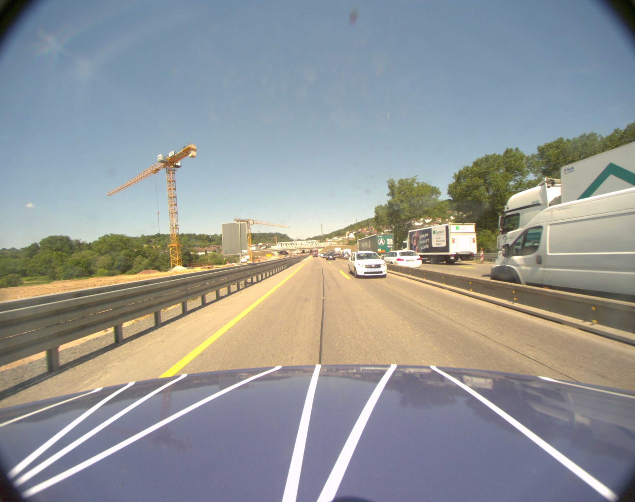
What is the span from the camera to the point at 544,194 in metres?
8.10

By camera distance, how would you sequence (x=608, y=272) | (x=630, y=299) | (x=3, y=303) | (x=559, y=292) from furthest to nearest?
(x=3, y=303), (x=559, y=292), (x=608, y=272), (x=630, y=299)

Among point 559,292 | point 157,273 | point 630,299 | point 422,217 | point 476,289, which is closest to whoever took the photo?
point 630,299

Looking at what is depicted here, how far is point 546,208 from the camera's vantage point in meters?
7.99

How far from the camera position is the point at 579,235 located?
4461mm

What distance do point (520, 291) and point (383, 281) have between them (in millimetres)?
6628

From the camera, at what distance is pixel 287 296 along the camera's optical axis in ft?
28.6

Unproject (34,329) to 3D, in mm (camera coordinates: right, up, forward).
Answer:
(-3824, -1020, 3004)

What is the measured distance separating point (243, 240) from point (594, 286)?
1151 centimetres

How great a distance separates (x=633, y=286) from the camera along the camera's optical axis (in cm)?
366

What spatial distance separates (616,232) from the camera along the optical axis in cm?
390

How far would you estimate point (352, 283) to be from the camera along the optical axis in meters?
11.3

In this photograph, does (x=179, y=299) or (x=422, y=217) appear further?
(x=422, y=217)

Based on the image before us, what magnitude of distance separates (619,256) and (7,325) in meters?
9.10

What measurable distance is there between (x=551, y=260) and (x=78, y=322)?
9064mm

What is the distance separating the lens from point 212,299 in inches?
352

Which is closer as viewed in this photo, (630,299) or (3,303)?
(630,299)

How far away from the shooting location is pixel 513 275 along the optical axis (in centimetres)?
593

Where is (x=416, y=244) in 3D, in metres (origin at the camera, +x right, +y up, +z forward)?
(10.34, 0.97, 23.55)

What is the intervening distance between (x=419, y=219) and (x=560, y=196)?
57465 mm

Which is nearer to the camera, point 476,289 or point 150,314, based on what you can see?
point 150,314

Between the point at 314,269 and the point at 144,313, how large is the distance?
16.7 m

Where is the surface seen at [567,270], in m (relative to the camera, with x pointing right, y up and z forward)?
(5.18, -0.36, 4.64)
